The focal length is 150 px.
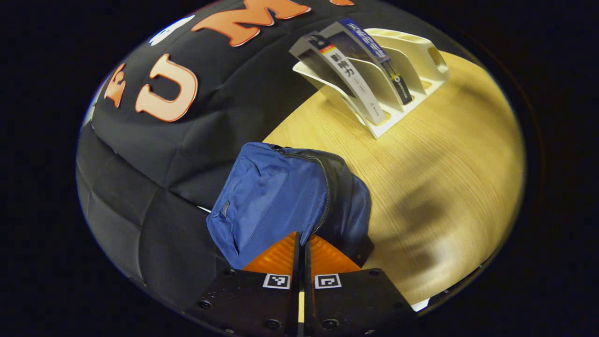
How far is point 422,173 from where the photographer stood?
16.3 centimetres

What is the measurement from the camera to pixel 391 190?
190 mm

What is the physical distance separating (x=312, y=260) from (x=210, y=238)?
27.48 inches

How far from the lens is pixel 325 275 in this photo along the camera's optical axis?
0.064m

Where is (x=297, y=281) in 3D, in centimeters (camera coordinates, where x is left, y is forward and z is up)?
(0.1, 6.5, -7.2)

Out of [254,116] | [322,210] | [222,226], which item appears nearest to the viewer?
[322,210]

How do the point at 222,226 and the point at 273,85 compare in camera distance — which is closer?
the point at 222,226

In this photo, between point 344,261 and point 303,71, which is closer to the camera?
point 344,261

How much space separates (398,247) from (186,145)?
779 mm

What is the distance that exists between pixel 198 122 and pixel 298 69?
0.454 metres

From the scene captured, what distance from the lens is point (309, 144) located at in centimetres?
40.5

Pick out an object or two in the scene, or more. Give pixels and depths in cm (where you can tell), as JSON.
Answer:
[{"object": "white rack", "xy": [412, 76]}, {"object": "wooden table", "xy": [444, 178]}, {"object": "blue bag", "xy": [285, 196]}, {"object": "black wall cloth", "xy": [187, 154], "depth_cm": 54.2}]

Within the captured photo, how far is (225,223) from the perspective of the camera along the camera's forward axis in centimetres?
29.5

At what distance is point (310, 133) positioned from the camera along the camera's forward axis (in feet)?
1.409

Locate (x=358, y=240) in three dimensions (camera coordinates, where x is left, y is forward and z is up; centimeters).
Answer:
(-7.2, 15.6, -9.5)

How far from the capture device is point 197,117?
458mm

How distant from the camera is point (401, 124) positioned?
217 mm

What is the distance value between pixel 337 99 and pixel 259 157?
220 mm
